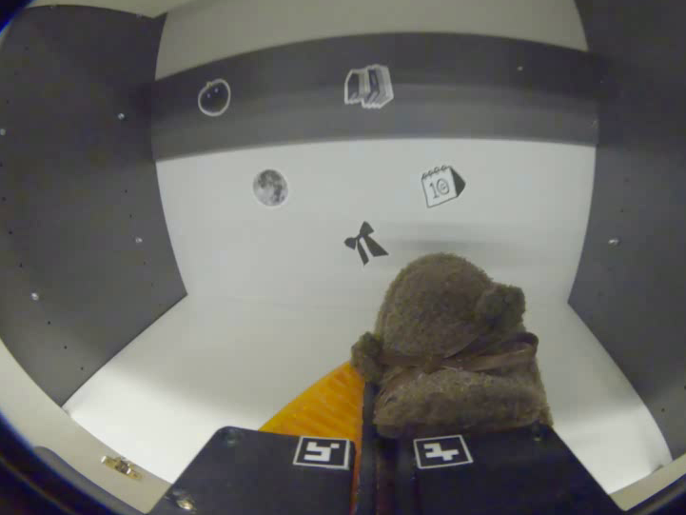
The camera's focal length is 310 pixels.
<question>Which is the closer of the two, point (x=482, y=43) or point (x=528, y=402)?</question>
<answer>Point (x=528, y=402)</answer>
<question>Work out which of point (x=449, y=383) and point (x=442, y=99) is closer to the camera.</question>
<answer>Point (x=449, y=383)</answer>
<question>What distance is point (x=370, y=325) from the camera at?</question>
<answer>Approx. 30.9 centimeters</answer>
